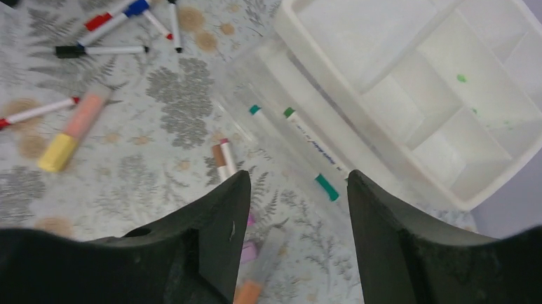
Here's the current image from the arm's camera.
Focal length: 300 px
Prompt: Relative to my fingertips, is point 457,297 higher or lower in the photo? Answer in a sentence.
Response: In the photo, point 457,297 appears lower than the fingertips.

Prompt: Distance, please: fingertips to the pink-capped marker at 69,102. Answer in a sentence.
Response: The fingertips are 361 millimeters from the pink-capped marker at 69,102.

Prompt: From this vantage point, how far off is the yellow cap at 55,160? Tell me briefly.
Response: Approximately 344 millimeters.

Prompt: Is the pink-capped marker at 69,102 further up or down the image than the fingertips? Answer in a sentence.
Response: In the image, the pink-capped marker at 69,102 appears further up.

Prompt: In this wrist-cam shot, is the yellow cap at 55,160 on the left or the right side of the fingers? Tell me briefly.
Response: Easy: left.

